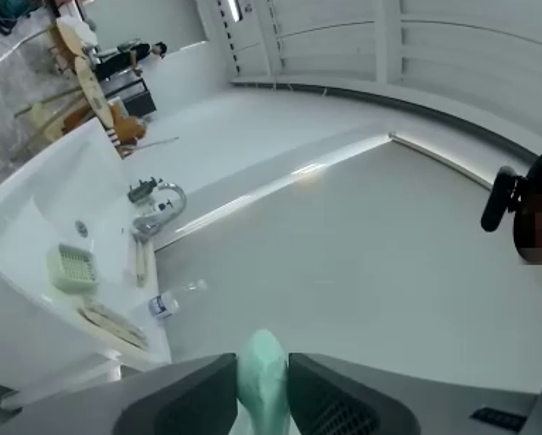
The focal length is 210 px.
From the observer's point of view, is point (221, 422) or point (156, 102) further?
point (156, 102)

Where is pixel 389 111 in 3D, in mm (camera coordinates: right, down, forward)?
(945, -877, 1555)

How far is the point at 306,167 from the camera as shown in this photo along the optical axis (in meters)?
1.34

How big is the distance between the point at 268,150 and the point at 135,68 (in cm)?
385.0

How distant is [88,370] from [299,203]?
1113 mm

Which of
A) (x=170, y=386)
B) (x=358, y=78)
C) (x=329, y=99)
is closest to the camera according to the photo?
(x=170, y=386)

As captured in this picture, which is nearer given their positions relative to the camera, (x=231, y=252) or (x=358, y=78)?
(x=231, y=252)

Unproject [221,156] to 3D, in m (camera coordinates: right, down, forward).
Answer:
(-0.313, -0.394, 1.348)

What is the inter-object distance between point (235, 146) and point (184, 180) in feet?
1.45

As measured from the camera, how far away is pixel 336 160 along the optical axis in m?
1.39

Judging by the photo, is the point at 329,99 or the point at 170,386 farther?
the point at 329,99

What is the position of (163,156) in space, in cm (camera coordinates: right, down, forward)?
(-88.8, -52.8, 167.4)

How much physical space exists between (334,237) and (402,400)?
2.935 feet

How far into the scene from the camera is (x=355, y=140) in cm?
140.3

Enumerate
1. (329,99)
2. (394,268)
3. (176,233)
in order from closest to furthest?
(394,268) → (176,233) → (329,99)

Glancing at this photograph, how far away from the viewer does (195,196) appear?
3.584 ft

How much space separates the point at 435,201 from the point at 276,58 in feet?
10.22

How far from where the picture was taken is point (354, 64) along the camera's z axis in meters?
1.88

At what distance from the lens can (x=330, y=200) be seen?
1.10 m

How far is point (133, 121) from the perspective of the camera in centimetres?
261.3

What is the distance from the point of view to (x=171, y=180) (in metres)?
1.24

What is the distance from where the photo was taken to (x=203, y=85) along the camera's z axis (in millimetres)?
4290

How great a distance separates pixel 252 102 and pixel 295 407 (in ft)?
9.63
